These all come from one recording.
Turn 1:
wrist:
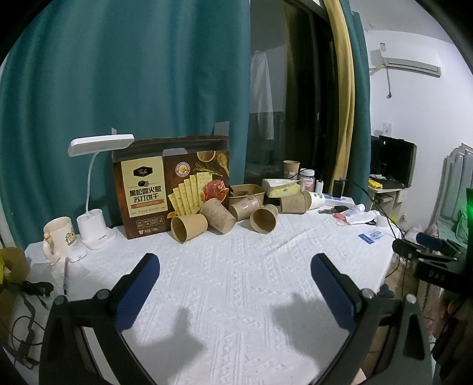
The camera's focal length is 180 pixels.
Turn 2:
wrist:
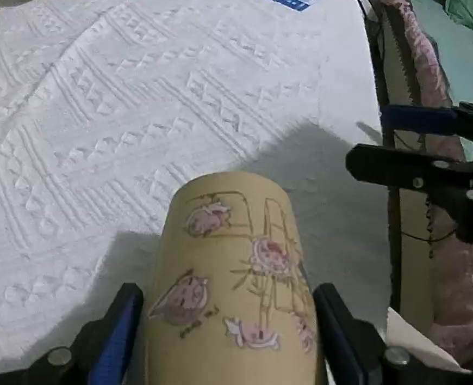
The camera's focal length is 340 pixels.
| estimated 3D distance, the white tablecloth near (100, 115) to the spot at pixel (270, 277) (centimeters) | 17 |
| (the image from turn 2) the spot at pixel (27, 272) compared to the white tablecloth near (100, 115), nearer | spot at pixel (27, 272) |
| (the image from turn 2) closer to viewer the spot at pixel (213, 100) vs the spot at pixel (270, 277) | spot at pixel (270, 277) |
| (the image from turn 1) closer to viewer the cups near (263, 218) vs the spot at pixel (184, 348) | spot at pixel (184, 348) |
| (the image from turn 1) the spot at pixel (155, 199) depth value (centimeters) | 45 |
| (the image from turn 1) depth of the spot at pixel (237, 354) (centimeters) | 19 |
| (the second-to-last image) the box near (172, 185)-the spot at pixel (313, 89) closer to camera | box near (172, 185) |
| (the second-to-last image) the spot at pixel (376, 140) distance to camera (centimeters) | 130 |
